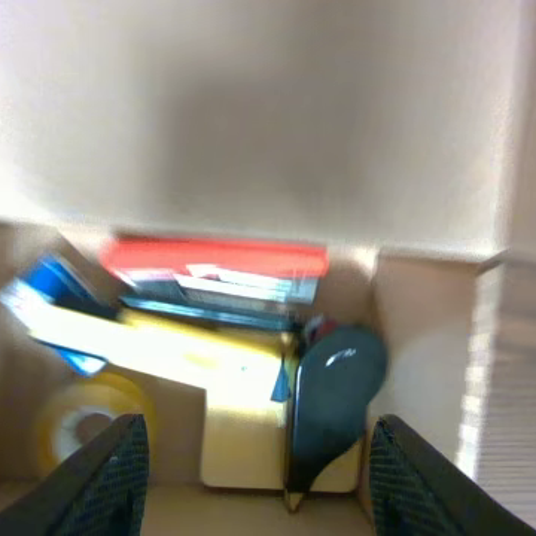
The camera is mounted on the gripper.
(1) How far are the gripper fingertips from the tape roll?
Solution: about 14.7 cm
